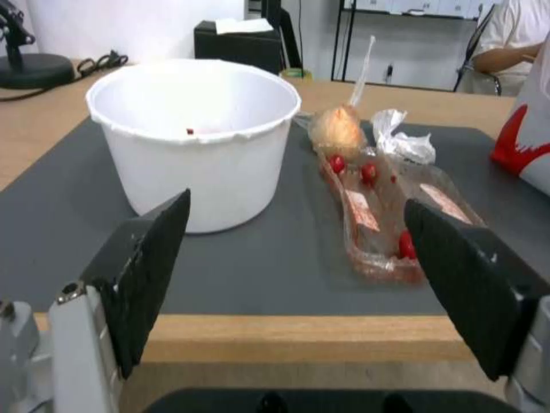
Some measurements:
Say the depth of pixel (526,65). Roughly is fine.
Estimated at 1.55 m.

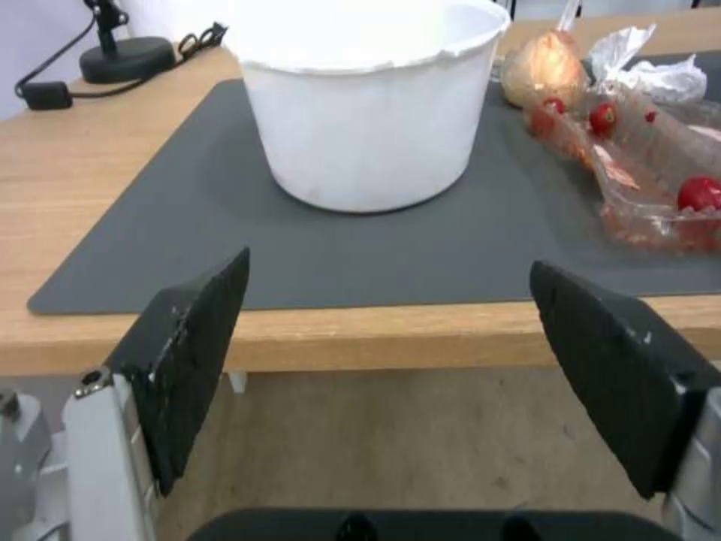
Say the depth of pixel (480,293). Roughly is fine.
Estimated at 0.22 m.

